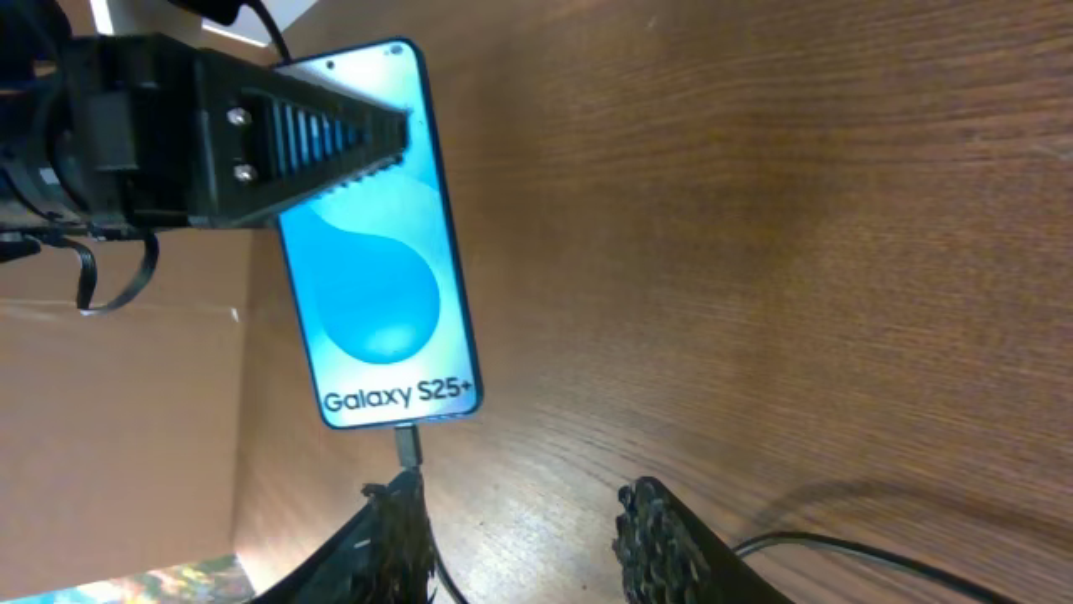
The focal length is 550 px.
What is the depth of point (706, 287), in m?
0.25
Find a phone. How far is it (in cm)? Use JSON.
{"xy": [371, 250], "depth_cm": 21.1}
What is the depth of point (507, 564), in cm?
34.8
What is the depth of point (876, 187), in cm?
20.0
